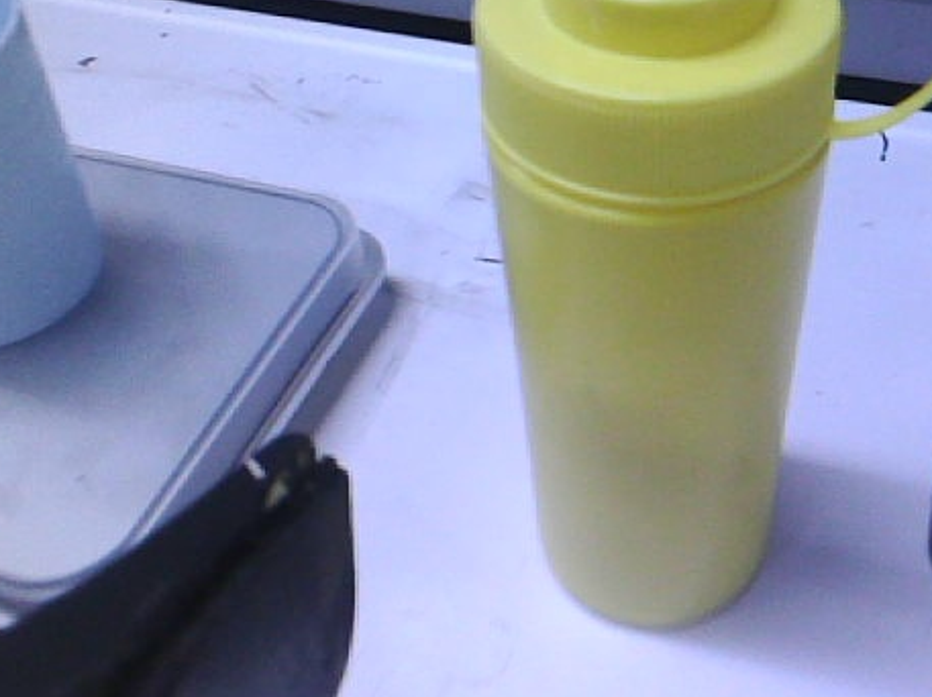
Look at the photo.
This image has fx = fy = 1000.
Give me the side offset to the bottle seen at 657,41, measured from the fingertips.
3 mm right.

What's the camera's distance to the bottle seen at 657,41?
153 mm.

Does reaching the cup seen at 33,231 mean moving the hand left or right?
Left.

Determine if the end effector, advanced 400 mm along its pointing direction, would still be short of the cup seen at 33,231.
No.

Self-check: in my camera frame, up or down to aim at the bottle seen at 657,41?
Up.

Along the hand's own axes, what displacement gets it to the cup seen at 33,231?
156 mm left, then 24 mm down, then 148 mm forward.

